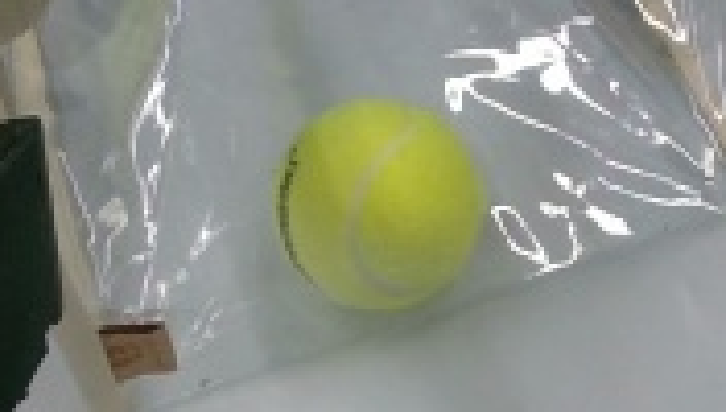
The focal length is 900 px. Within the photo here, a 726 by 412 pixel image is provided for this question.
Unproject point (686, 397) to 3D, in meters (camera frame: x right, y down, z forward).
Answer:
(0.108, 0.063, 0.302)

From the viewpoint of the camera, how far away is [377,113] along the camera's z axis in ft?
0.902

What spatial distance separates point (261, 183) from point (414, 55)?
3.19 inches

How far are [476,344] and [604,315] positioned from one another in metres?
0.046

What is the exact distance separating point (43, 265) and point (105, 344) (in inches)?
7.09

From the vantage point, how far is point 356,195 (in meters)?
0.262

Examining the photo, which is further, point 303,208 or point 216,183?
point 216,183

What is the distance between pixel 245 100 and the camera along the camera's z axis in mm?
347

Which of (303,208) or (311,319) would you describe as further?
(311,319)

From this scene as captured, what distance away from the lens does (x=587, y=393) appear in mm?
303

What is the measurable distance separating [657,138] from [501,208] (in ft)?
0.229

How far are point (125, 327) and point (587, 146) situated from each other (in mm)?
183

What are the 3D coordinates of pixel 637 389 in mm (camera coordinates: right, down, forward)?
(91, 60, 303)

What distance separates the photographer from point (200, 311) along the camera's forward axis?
31.3 centimetres

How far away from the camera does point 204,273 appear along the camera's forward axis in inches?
12.53

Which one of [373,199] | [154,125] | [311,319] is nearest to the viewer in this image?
[373,199]

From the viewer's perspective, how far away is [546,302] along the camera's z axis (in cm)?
31.5

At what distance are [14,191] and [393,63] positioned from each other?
0.935ft

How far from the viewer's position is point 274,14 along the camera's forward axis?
364mm

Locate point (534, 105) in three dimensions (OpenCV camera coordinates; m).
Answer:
(0.067, -0.040, 0.347)

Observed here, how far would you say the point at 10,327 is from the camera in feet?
0.260

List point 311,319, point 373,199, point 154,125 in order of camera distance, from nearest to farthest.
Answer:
point 373,199 → point 311,319 → point 154,125
